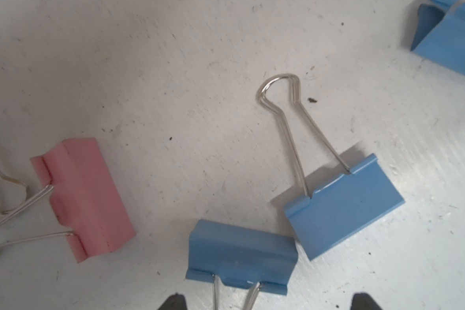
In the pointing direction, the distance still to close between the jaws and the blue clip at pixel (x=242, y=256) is 0.027 m.
